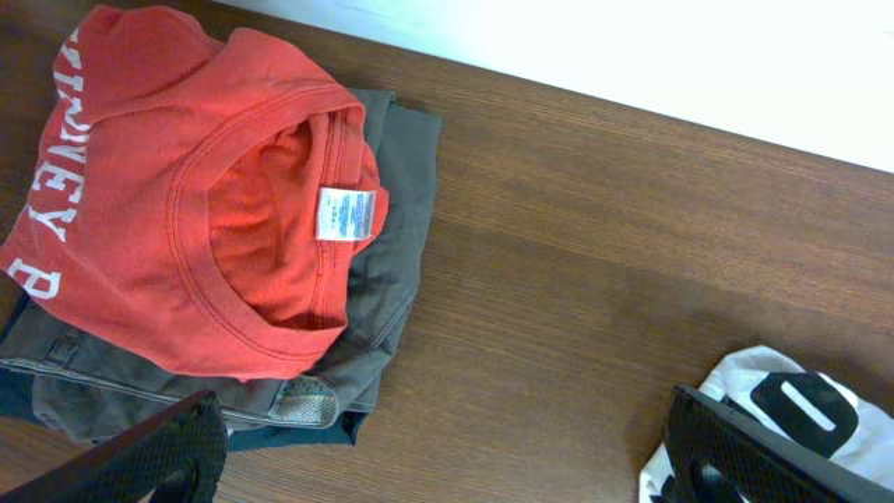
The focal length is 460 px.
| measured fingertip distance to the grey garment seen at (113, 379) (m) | 0.297 |
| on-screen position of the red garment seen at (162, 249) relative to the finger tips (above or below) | above |
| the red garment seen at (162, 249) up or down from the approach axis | down |
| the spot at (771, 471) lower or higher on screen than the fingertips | lower |
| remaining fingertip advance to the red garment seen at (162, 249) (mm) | 178 |
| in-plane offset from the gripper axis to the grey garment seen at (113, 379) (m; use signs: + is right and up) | [-0.218, -0.131] |
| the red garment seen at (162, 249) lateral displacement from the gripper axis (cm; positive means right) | -17.5 |
